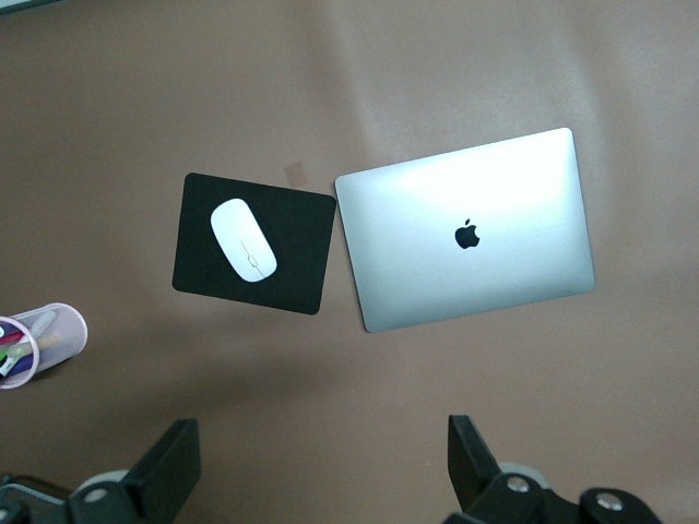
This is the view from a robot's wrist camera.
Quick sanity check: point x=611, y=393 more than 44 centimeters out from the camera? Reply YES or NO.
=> YES
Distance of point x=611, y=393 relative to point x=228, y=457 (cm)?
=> 53.7 centimeters
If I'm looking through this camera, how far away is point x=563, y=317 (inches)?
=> 21.8 inches
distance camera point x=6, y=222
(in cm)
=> 58.9 centimeters
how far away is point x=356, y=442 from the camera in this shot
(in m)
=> 0.593 meters
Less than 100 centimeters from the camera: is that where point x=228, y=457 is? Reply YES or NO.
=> YES
